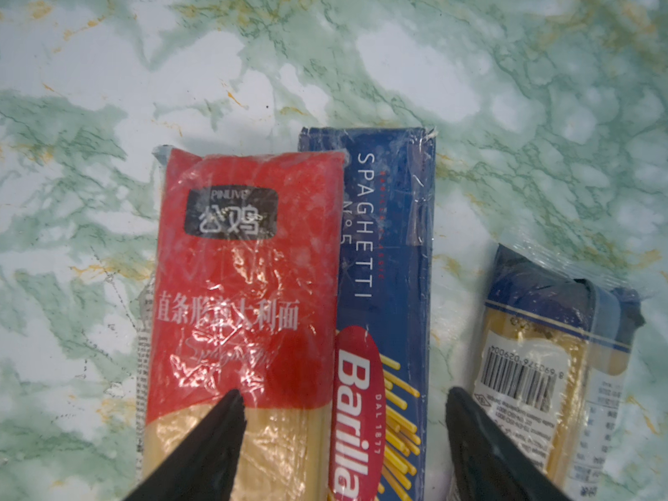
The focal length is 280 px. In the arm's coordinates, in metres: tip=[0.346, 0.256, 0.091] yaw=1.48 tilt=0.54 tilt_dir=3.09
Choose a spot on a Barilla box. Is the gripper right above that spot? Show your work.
Barilla box: pixel (378, 433)
Spot straight below the gripper: (340, 362)
Gap right in the picture: about 0.018 m
Gap up in the picture: about -0.032 m
Picture right, in the arm's axes = (cos(yaw), sin(yaw)) = (cos(1.48), sin(1.48)) = (0.091, 0.996)
Picture up, in the arm's axes = (-sin(yaw), cos(yaw)) = (-0.996, 0.091)
Move = gap right * picture right + gap up * picture up = 0.018 * (0.091, 0.996) + (-0.032) * (-0.996, 0.091) = (0.034, 0.015) m
New position = tip + move = (0.346, 0.256) + (0.034, 0.015) = (0.380, 0.271) m
Distance to move = sqrt(0.034^2 + 0.015^2) = 0.037 m
Lined up (within 0.02 m)? 0.037 >= 0.02, so no
